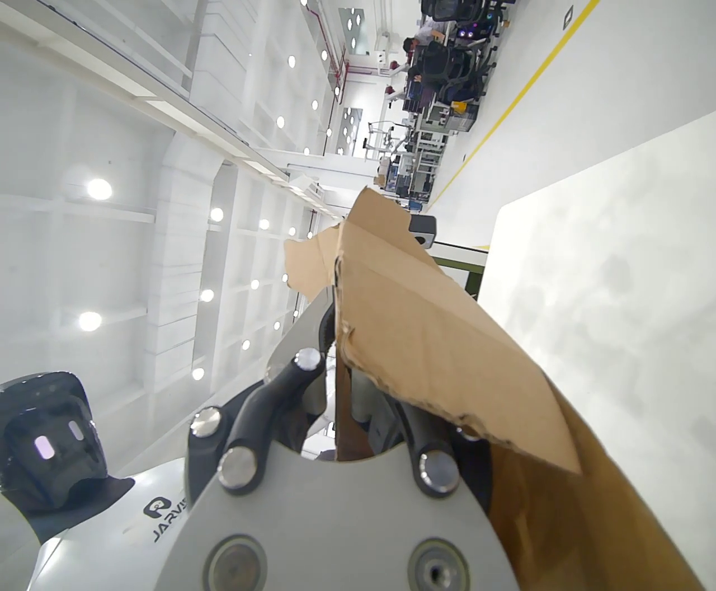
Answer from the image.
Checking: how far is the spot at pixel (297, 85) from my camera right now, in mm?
Around 5865 mm.
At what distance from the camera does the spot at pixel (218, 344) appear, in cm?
Around 518.9 cm.
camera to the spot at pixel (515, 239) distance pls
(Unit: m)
Around 0.544 m.
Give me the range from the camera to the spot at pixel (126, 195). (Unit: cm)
Around 348.7 cm.
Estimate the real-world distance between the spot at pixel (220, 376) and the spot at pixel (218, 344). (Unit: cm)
Around 78.1 cm.
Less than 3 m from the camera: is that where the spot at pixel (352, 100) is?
No.
